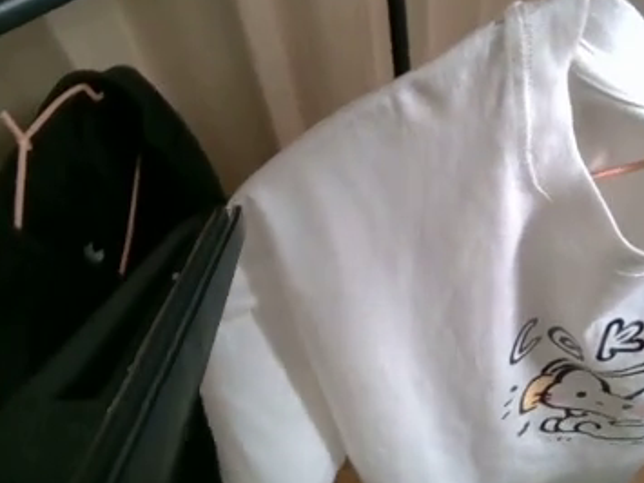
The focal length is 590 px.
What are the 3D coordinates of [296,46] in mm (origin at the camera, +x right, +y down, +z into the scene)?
(-32, -273, 835)

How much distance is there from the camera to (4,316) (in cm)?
35.8

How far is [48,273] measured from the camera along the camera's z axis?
37.3 cm

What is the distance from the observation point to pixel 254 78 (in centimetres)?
81.9

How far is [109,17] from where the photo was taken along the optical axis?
64.3 cm

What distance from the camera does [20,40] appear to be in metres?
0.594

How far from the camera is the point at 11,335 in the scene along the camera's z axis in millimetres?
356

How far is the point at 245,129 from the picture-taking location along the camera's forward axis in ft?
2.818

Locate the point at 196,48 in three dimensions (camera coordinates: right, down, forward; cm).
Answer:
(-14.6, -23.2, 73.3)

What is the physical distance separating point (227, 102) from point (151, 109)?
294 millimetres

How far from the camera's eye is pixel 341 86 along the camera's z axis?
3.109 feet

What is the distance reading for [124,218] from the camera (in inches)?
20.75

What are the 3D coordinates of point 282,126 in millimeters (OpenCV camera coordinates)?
(-56, -174, 905)
